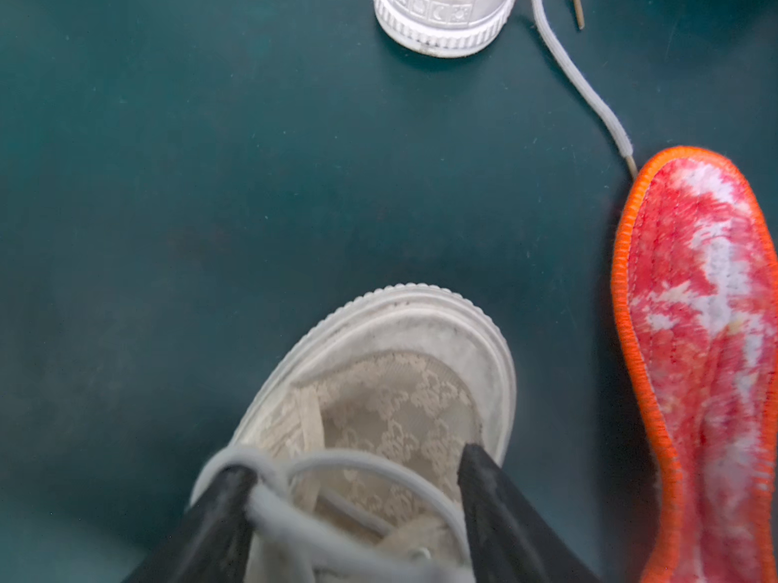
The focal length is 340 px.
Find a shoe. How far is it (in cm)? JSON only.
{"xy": [442, 19], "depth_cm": 17.8}
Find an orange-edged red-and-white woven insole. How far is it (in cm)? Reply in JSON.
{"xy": [695, 275], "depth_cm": 16.6}
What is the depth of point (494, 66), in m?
0.200
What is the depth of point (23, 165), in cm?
20.6
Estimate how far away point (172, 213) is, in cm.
19.5
